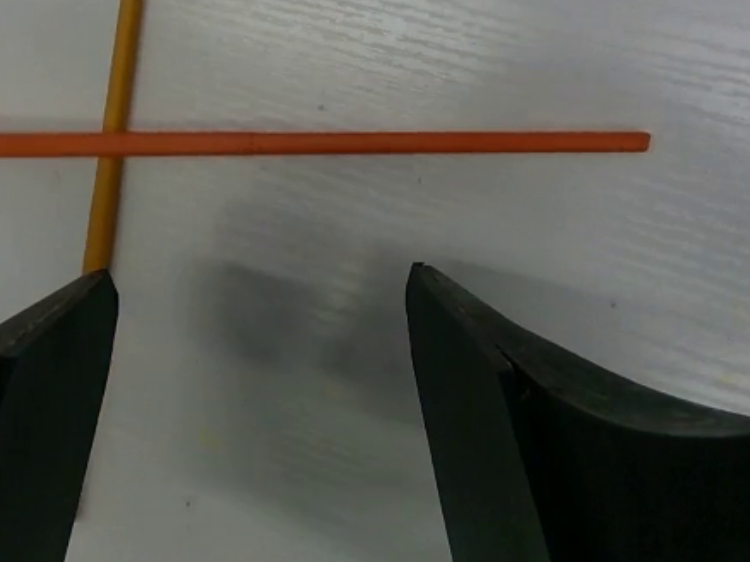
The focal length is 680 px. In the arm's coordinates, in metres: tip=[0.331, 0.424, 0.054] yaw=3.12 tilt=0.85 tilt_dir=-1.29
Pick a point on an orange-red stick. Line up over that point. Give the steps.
Orange-red stick: at (134, 143)
Going straight down, the gripper lands at: (291, 269)
Offset right in the picture ≈ -0.041 m
Offset up in the picture ≈ 0.032 m
Picture right, in the arm's axes = (cos(yaw), sin(yaw)) = (cos(3.12), sin(3.12)) = (-1.000, 0.022)
Picture up, in the arm's axes = (-sin(yaw), cos(yaw)) = (-0.022, -1.000)
Move = offset right * picture right + offset up * picture up = -0.041 * (-1.000, 0.022) + 0.032 * (-0.022, -1.000) = (0.040, -0.033) m
New position = tip + move = (0.331, 0.424) + (0.040, -0.033) = (0.371, 0.391) m
Distance to move = sqrt(0.040^2 + (-0.033)^2) = 0.052 m
Lined up to begin with (within 0.02 m)? 0.052 >= 0.02, so no
